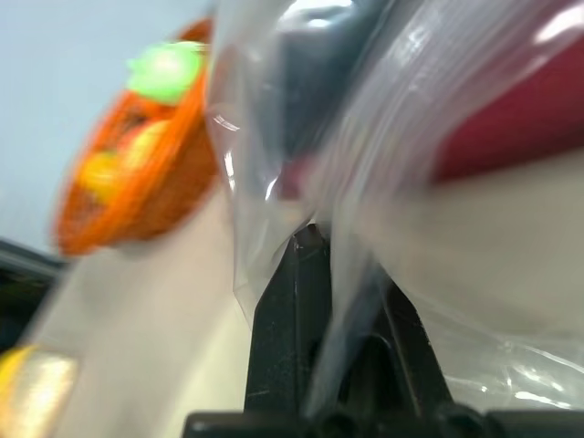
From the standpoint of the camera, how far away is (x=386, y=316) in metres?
0.069

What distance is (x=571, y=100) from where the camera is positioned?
0.419ft

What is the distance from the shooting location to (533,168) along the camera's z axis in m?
0.143

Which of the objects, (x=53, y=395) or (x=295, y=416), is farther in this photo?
(x=53, y=395)

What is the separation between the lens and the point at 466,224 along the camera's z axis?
5.83 inches

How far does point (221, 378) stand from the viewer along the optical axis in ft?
0.669

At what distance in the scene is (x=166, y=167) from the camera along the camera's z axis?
28.0 centimetres

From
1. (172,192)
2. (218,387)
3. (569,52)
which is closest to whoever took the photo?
(569,52)

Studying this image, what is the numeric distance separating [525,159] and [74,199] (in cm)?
39.6

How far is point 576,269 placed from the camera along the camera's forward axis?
4.79 inches

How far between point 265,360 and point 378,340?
20 mm

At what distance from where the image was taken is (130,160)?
295 millimetres

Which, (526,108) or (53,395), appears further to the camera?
(53,395)

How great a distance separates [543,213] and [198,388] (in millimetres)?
196

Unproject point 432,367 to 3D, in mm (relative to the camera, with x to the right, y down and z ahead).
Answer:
(24, 25, 62)

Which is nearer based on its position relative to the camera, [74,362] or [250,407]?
[250,407]

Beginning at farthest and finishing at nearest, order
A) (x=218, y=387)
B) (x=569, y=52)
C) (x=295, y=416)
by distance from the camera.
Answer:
1. (x=218, y=387)
2. (x=569, y=52)
3. (x=295, y=416)

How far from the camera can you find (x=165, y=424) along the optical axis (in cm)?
21.6

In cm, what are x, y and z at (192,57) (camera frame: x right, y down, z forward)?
(-8.7, -14.4, 31.3)

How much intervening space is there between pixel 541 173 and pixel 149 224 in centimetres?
28.6

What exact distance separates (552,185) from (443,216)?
42mm

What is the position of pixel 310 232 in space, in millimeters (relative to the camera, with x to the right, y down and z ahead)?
(5, 3, 90)
